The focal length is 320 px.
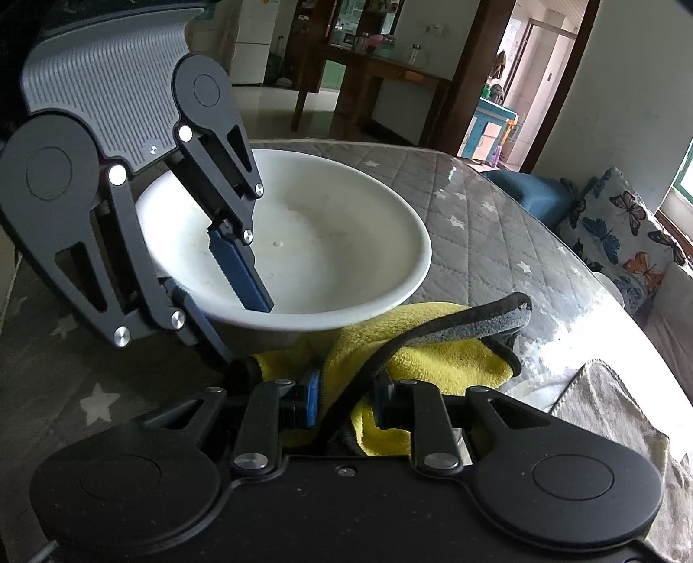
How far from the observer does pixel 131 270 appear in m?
0.101

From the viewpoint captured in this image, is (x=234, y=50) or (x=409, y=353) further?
(x=234, y=50)

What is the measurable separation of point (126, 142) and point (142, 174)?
0.262 meters

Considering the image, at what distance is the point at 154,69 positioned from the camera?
0.304 ft

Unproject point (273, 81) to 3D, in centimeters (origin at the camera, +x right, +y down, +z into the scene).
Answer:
(-98.1, -274.0, 363.1)

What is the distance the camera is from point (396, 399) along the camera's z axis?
103 millimetres

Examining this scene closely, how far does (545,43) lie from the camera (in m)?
2.508

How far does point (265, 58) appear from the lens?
3.281 meters

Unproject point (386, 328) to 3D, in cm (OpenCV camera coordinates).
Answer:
(1.8, 2.0, 14.9)

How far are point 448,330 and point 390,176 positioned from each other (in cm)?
33.5

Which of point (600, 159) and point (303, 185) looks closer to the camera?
point (303, 185)

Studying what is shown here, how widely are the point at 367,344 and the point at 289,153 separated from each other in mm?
237

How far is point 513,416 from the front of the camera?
0.245 ft

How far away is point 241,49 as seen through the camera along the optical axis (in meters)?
3.025

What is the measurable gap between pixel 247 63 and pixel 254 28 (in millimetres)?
491

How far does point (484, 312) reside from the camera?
0.149 metres

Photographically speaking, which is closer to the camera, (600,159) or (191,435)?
(191,435)
